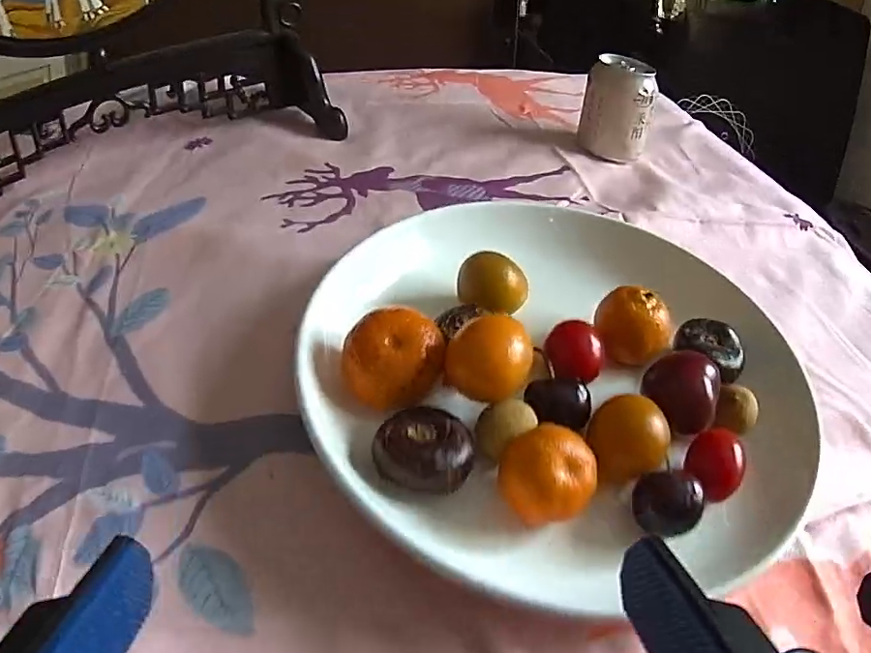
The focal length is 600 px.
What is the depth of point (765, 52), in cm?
100.2
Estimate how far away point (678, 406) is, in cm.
23.9
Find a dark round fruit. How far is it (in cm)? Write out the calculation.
Pixel: (424, 450)
Edge pixels: (372, 441), (473, 456)
Size in pixels = sqrt((473 - 372)^2 + (456 - 441)^2) = 102 px
Physical size: about 4.0 cm
Distance from the camera = focal length * physical size / size in pixels = 600 * 4.0 / 102 = 23.5 cm
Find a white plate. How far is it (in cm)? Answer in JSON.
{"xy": [564, 568], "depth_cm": 21.2}
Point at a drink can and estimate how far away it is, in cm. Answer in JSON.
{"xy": [623, 87], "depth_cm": 43.8}
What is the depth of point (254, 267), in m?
0.344
